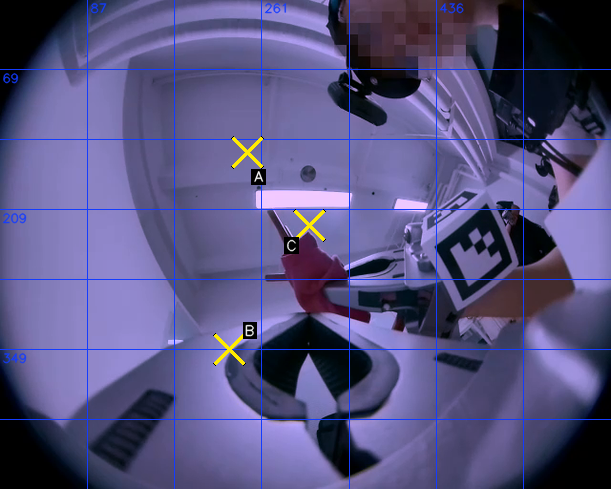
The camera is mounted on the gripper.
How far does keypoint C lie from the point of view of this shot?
I'd estimate 82.9 inches.
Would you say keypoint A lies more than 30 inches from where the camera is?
Yep
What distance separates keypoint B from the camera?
That's 2.2 inches.
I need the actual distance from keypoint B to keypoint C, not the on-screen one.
Around 82.0 inches.
